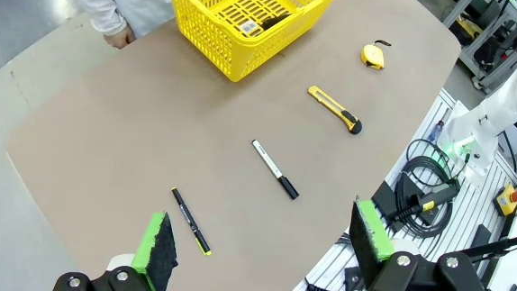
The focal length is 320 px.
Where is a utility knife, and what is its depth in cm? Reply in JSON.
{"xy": [336, 108], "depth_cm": 69.5}
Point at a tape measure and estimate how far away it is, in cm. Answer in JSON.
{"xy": [371, 55], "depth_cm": 76.2}
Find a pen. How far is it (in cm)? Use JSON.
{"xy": [190, 221], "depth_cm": 55.2}
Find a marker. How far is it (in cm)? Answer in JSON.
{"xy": [275, 169], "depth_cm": 61.4}
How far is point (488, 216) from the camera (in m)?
0.825
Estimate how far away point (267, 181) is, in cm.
61.2
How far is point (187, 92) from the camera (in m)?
0.659
